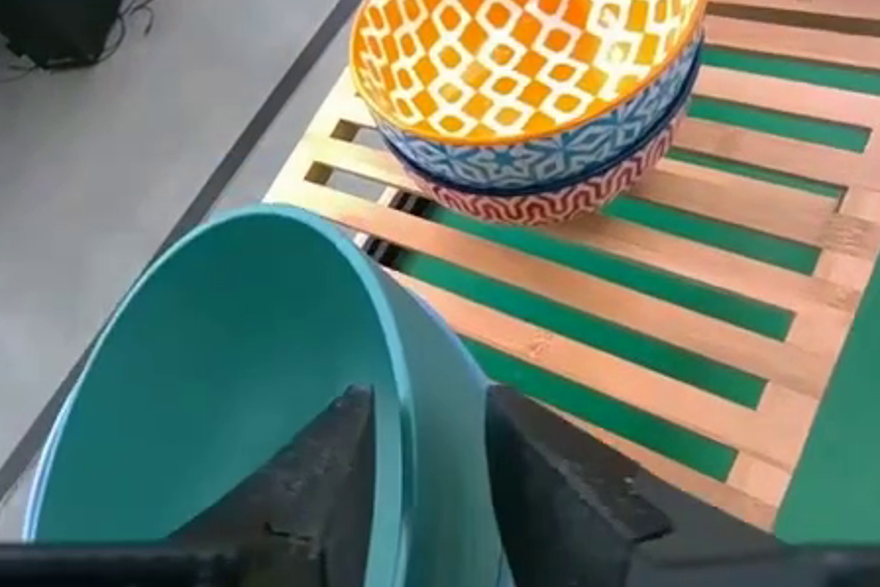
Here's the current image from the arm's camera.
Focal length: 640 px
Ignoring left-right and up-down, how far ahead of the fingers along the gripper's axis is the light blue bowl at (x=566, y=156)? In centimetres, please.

10.3 centimetres.

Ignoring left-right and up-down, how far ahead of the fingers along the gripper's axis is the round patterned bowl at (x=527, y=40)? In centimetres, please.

18.5 centimetres.

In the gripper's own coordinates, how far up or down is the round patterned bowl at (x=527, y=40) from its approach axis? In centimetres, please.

The gripper should go 6.7 centimetres up.

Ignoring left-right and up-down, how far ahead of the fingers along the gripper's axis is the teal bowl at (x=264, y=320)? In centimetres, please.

7.7 centimetres.

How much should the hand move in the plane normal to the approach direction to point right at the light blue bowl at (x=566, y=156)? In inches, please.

It's 1.9 inches right and 1.2 inches up in the gripper's frame.

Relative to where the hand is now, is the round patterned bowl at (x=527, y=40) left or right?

I'm going with right.

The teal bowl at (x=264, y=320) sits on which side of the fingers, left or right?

It's left for the teal bowl at (x=264, y=320).

